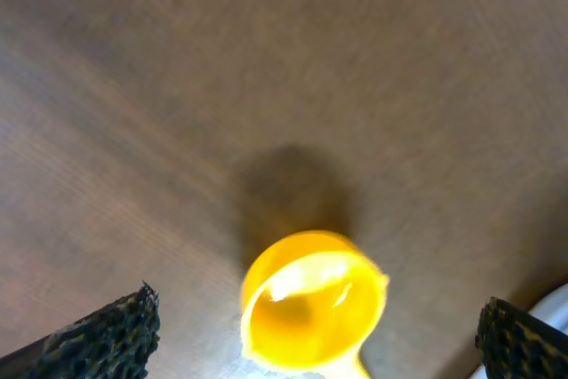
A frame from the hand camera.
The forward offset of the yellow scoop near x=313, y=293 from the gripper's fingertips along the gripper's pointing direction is 6.9 cm.
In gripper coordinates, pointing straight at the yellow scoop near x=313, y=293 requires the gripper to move down.
